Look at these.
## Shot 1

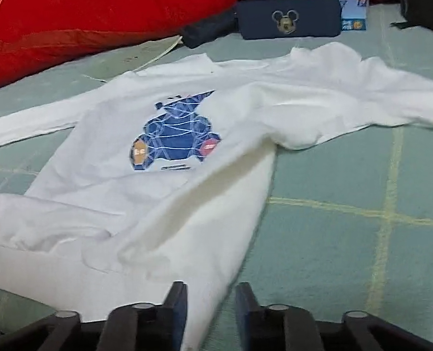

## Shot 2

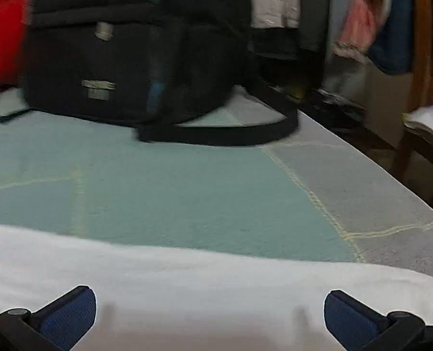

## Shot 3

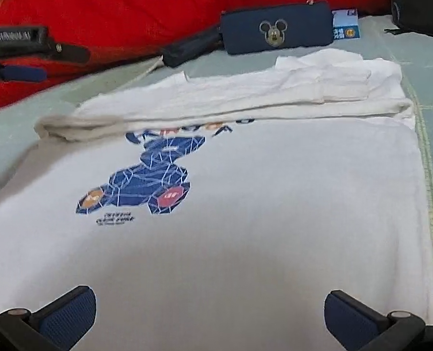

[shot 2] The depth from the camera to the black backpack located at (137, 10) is 38cm.
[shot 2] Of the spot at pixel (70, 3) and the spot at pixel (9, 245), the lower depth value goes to the spot at pixel (9, 245).
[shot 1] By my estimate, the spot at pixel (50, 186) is 41cm from the camera.
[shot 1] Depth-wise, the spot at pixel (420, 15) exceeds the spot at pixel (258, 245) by 30cm.
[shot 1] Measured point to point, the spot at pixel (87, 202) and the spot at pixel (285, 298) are 23cm apart.
